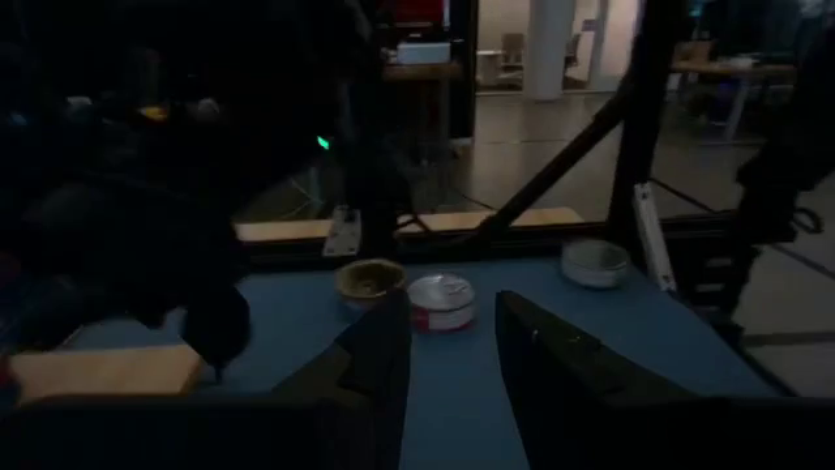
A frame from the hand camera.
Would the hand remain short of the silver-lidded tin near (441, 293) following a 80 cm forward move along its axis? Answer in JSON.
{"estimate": false}
